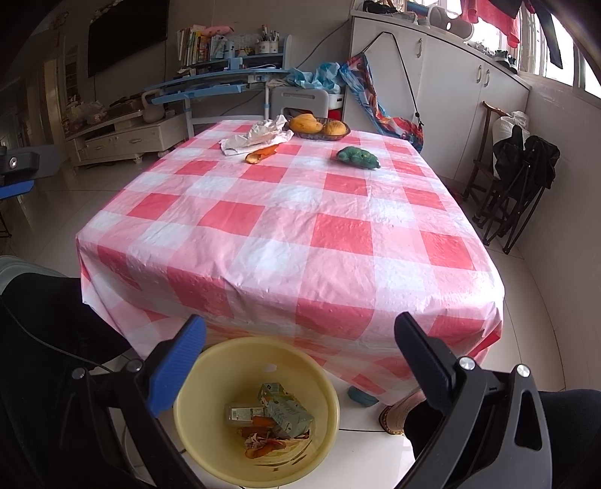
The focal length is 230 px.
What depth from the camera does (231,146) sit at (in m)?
0.35

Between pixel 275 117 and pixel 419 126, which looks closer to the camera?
pixel 419 126

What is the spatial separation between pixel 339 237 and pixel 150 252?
175 millimetres

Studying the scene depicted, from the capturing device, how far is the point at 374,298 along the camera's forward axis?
0.16 metres

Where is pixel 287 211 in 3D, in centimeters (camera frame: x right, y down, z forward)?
(-1.3, -4.2, 23.6)

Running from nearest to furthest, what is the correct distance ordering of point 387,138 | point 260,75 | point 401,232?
point 401,232, point 387,138, point 260,75

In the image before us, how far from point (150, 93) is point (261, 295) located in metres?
1.67

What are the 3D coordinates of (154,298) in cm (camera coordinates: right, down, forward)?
(-15.6, 4.9, 20.9)

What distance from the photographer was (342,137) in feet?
1.42

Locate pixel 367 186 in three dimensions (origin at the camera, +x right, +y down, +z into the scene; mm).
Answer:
(90, -88, 293)

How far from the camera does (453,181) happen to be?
1211mm

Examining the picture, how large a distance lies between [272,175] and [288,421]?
1.301 feet

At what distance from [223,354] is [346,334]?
0.21 metres

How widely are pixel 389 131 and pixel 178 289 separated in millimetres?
1260

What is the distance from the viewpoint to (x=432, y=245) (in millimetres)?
207

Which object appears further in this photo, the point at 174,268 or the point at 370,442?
the point at 370,442

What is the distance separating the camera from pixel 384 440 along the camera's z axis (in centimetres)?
37.9

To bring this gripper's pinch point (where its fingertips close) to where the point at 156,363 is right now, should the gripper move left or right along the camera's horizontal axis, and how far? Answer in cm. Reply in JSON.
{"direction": "left", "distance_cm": 5.3}

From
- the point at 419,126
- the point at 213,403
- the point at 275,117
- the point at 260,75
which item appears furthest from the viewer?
the point at 275,117

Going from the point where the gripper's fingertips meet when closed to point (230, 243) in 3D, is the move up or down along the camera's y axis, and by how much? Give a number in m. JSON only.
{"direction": "up", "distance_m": 0.044}

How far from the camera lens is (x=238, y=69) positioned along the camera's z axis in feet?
2.93

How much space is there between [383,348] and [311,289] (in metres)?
0.10

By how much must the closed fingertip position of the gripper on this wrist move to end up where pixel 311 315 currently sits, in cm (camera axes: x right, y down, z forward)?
(0.7, 1.0, 3.6)

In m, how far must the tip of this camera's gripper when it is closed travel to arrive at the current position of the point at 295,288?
0.04

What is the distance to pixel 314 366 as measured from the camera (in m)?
0.28

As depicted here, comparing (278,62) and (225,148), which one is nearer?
(225,148)

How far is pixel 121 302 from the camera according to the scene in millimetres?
249
